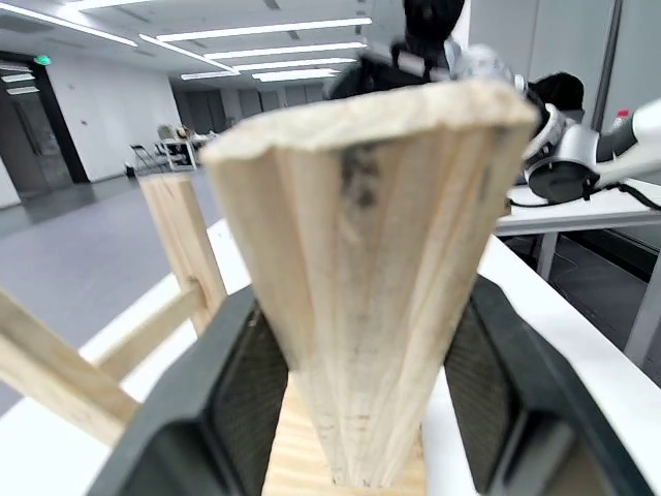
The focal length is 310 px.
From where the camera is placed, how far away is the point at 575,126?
356mm

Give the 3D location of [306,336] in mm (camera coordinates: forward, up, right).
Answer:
(67, -16, -9)

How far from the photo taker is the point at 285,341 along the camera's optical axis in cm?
7.2

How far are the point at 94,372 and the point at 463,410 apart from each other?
206 millimetres

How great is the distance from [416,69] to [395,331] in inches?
8.75

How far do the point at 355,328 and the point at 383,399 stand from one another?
1.22 inches

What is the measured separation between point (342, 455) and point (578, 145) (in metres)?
0.402

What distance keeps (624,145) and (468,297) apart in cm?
39.6

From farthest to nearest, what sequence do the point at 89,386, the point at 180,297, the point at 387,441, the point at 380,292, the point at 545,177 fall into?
the point at 545,177
the point at 180,297
the point at 89,386
the point at 387,441
the point at 380,292

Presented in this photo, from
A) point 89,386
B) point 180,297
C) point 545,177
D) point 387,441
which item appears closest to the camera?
point 387,441

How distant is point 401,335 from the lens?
6.5 cm

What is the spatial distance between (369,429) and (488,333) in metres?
0.053

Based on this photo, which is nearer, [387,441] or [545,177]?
[387,441]

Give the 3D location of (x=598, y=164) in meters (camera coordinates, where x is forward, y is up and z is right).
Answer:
(0.347, 0.110, 0.277)

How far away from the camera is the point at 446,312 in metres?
0.063

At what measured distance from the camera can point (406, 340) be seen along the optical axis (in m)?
0.066

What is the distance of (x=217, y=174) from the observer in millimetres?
48

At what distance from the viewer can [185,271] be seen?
0.293 metres

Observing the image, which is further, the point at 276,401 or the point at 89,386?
the point at 89,386

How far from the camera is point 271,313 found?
65 millimetres

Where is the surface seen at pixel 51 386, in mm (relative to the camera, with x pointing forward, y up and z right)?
(166, -66, -159)

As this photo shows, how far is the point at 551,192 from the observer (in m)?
0.371

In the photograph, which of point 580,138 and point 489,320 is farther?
point 580,138
